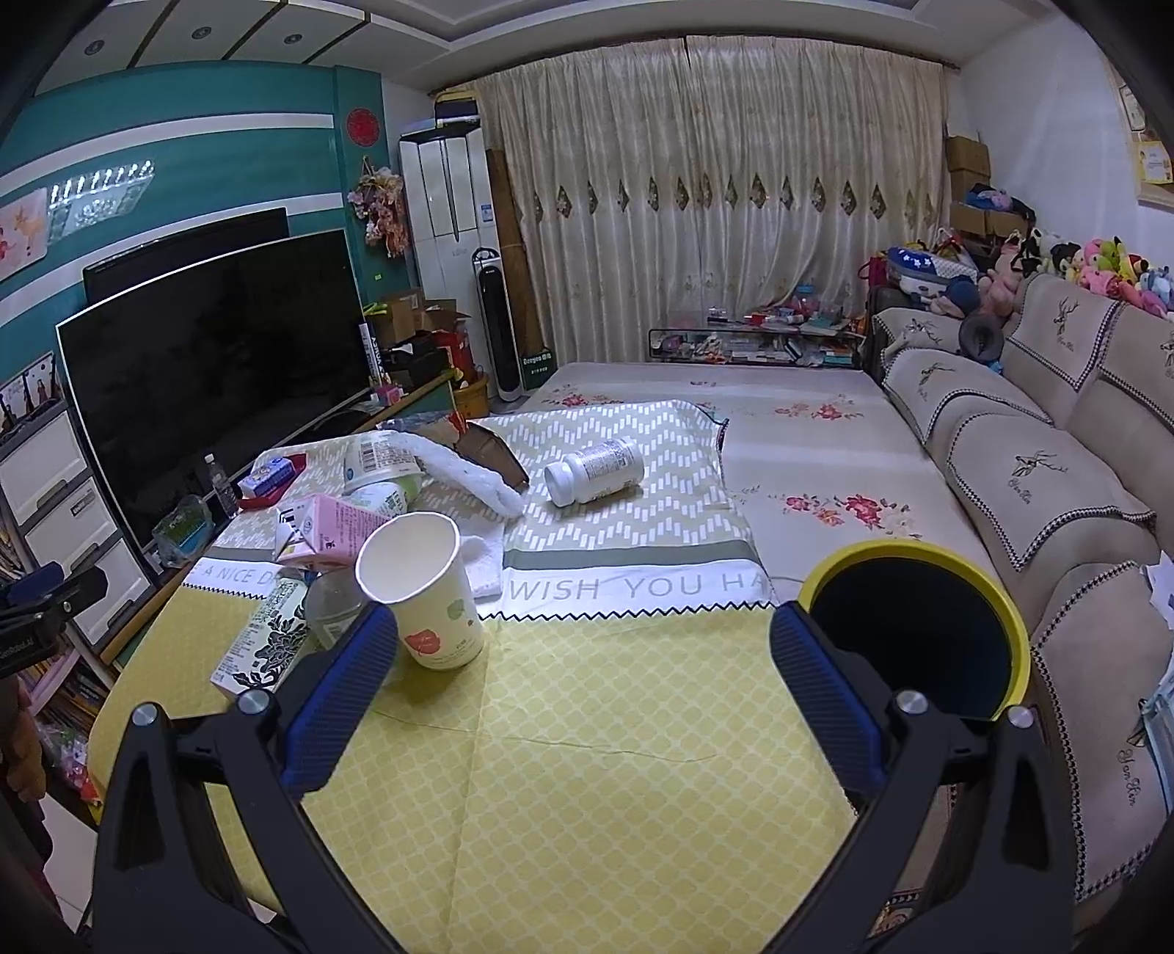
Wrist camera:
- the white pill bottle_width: 4.7cm
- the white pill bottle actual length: 8.9cm
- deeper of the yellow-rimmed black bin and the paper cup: the yellow-rimmed black bin
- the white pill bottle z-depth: 39.3cm
